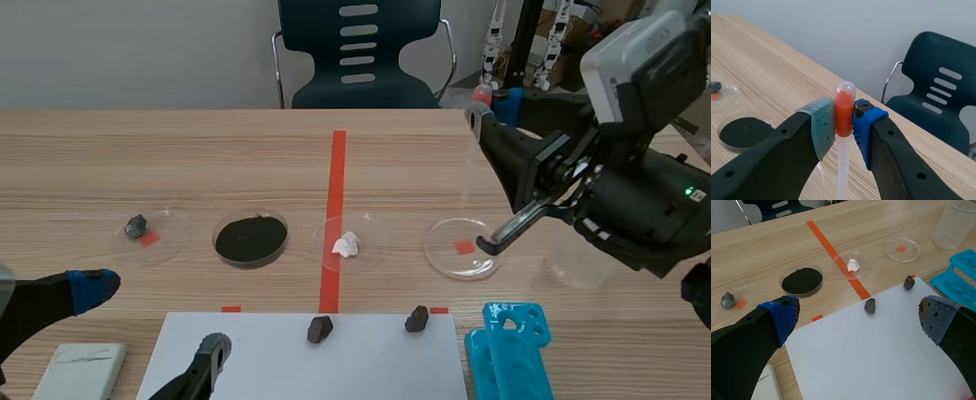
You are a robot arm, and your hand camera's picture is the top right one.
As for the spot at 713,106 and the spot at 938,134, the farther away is the spot at 938,134.
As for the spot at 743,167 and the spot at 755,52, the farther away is the spot at 755,52.
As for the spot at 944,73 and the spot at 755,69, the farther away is the spot at 944,73.
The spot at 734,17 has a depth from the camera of 79.5 centimetres.
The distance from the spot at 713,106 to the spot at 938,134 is 87.0 centimetres.
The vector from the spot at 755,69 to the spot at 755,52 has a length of 9.2 centimetres.
